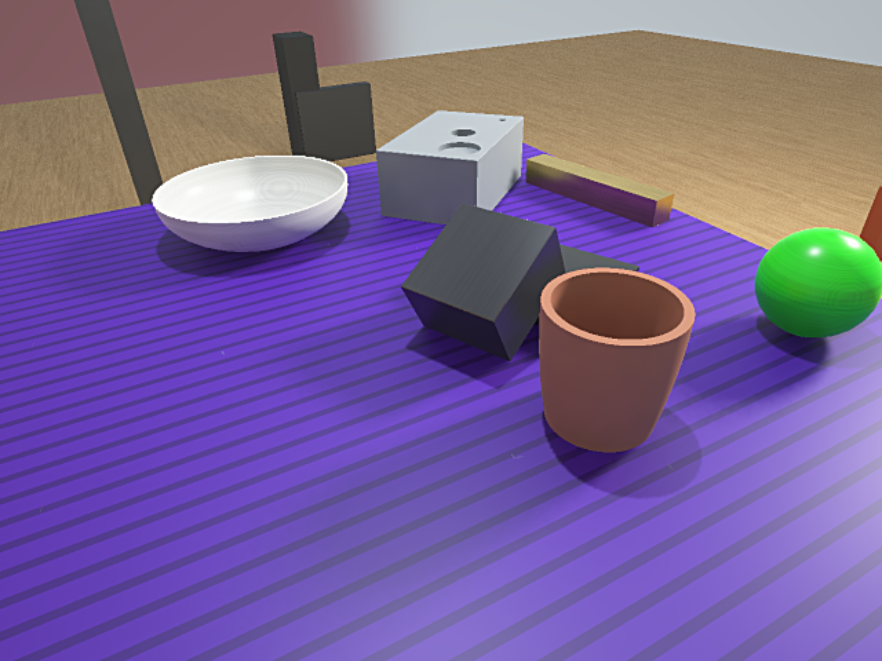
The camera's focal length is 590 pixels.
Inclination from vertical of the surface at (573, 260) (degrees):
90
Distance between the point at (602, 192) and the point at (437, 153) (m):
0.157
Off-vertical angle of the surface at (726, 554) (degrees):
90
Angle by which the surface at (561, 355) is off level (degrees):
88
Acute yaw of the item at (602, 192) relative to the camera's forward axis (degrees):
38
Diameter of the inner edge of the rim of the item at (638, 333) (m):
0.061
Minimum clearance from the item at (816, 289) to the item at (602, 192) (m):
0.133
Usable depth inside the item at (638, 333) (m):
0.066
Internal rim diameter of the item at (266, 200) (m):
0.155
